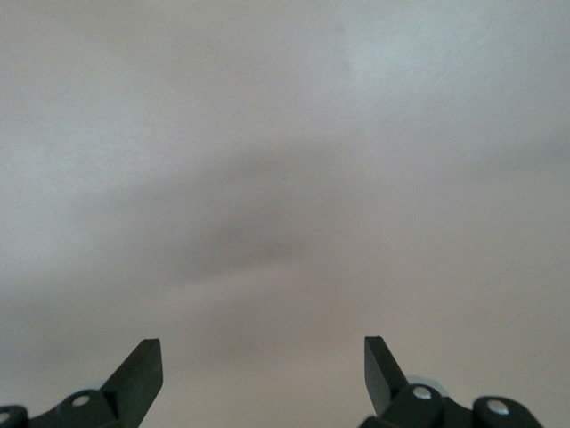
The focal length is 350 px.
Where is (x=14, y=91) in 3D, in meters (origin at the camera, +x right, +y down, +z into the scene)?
(-0.353, -0.161, 0.443)

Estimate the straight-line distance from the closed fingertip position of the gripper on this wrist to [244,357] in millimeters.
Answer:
404

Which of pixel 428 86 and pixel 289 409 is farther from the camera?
pixel 289 409

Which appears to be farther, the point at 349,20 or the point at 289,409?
the point at 289,409

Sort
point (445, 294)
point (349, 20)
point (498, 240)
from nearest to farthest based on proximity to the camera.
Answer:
point (349, 20) < point (498, 240) < point (445, 294)

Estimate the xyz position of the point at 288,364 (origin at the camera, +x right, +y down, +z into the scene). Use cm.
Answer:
(0.2, 22.8, 52.7)

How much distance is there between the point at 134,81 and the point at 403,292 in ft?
1.466

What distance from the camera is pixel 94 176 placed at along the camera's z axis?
1.533ft

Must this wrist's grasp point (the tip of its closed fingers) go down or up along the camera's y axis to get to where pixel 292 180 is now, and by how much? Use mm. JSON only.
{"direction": "up", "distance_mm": 104}

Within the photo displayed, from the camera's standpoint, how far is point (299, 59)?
0.400 m

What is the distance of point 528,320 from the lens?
1.537 feet

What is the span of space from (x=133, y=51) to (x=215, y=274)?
30.6 centimetres

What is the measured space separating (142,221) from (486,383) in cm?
55.4

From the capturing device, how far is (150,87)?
1.398 ft

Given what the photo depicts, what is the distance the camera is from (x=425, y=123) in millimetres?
408

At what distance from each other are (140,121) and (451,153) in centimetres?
39.0

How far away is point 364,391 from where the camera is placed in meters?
0.528

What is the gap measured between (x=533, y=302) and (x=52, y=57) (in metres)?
0.702

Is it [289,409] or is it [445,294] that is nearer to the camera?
[445,294]

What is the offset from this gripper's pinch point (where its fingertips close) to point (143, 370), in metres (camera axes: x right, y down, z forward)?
(-0.044, -0.001, -0.033)

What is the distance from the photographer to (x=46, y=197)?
482 millimetres

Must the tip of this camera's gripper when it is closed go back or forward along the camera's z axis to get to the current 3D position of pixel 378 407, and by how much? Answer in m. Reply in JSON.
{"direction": "back", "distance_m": 0.039}

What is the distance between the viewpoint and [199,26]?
0.400 m

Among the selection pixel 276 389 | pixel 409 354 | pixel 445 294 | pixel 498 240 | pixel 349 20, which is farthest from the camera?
pixel 276 389

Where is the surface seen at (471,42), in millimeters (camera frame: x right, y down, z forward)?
(204, -191, 378)

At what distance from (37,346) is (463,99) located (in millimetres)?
729

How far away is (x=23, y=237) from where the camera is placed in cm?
50.4
